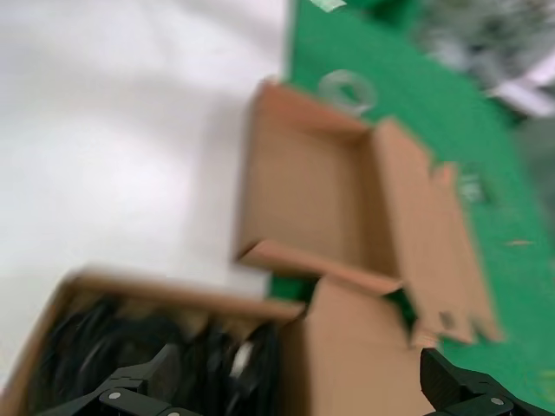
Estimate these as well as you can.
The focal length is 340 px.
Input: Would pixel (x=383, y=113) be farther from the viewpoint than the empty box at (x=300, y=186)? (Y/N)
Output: Y
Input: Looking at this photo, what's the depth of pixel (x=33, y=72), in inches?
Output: 14.1 inches or so.
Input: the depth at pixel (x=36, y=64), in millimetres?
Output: It's roughly 363 millimetres from the lens.
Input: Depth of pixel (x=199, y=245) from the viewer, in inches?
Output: Looks like 13.4 inches.
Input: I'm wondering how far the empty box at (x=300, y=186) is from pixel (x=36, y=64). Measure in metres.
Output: Looks like 0.326 metres.
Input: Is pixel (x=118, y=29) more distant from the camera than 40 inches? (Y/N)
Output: N
